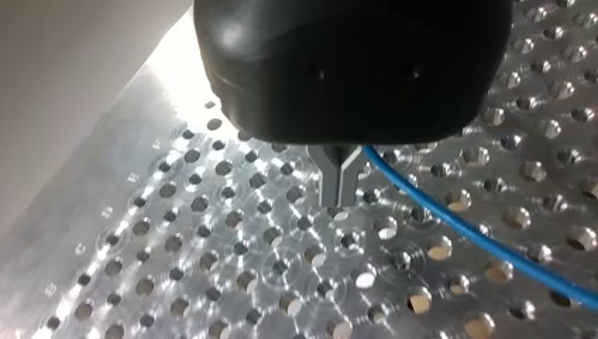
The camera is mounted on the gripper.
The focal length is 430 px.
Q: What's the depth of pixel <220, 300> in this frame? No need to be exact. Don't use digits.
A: Seventeen centimetres.
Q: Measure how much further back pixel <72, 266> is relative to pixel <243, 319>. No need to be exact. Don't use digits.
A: Three centimetres.
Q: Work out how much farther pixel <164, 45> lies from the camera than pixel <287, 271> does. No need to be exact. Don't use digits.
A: Nine centimetres.
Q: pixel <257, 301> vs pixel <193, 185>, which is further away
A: Pixel <193, 185>.
